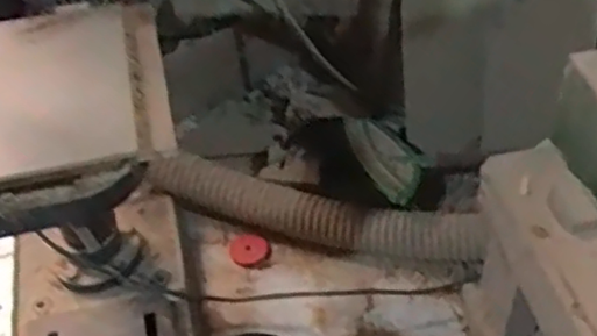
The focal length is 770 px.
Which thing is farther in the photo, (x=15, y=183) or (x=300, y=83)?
(x=300, y=83)

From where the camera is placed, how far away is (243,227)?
1.218 metres

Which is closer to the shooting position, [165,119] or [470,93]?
[165,119]

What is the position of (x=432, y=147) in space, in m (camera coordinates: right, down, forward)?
(0.220, -0.034, 1.261)

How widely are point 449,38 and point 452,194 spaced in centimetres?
25.2

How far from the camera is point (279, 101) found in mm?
1461

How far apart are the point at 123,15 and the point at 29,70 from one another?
97mm

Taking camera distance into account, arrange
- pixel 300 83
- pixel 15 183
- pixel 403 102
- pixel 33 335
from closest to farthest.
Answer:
pixel 15 183
pixel 33 335
pixel 403 102
pixel 300 83

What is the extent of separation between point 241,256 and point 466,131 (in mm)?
406

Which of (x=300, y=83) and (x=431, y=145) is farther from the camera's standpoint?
(x=300, y=83)

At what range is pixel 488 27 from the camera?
3.851 feet

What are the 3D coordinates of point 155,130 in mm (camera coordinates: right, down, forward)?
(-116, -30, 635)

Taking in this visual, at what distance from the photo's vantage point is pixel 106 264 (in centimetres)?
111.2

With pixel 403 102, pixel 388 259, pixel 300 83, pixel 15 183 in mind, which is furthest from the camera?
pixel 300 83

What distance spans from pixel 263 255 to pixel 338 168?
0.181m

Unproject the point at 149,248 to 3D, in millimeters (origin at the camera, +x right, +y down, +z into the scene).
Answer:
(-219, 119, 1139)

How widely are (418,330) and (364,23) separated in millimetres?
522

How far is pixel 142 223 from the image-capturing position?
4.045 feet

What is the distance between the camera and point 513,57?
3.912 ft

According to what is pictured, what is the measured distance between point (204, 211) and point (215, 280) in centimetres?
12.1

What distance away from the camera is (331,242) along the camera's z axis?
1.183 metres

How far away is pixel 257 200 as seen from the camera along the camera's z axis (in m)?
1.219

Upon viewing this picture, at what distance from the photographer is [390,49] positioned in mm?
1282
